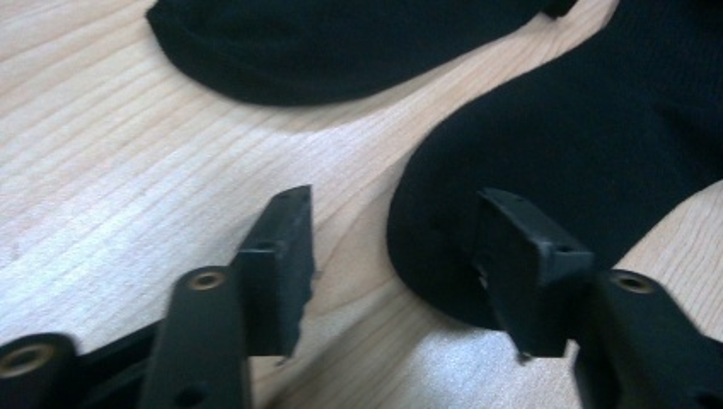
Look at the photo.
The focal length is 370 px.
> From the camera, how far is point x=106, y=101? (Unit: mm)
115 mm
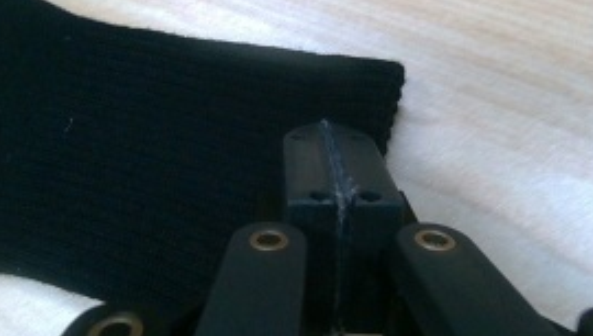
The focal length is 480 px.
> From the camera, how far is point x=82, y=139? (Unit: mm)
116 mm
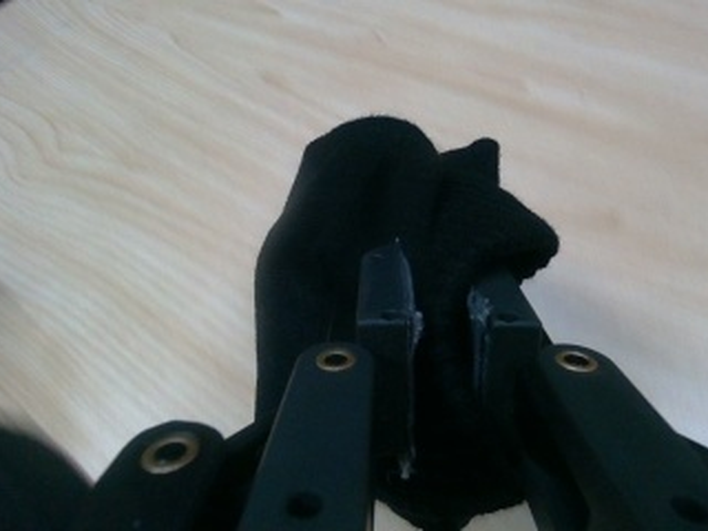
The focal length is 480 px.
> From the camera, how far is point x=633, y=467? (Unit: mm)
51 mm
